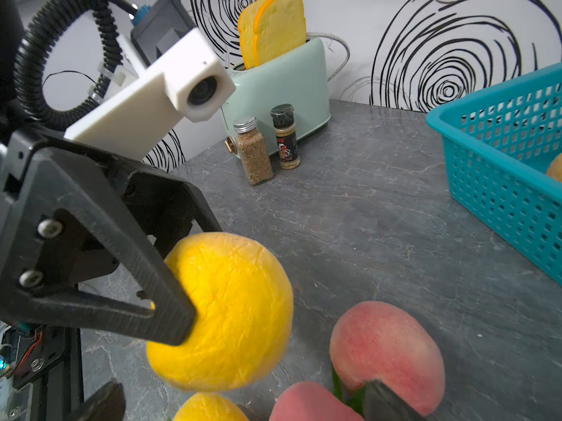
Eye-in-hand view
**Where does the turquoise basket at x=505, y=128 lie vertically with respect to the gripper's line of approach, according to the wrist camera? (in millimetres) Return JSON. Use signs: + is down.**
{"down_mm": -48}

**What's the left-right separation from the fingertips to the peach at x=383, y=347? (in millimetres) Return JSON. Positive means right.**
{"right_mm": 96}

**left/right distance from the fingertips to the turquoise basket at x=505, y=128
(in millimetres) Return JSON. Count right as positive.**
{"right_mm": 322}

**How far in front of the tool tip does the peach at x=383, y=347 sit along the tool axis, ignoring sideways offset? (in millimetres) Return JSON.**
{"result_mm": 59}

**How far away along the pointing direction is the turquoise basket at x=505, y=128 from the gripper fingertips? (in millimetres) Return JSON.**
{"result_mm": 268}

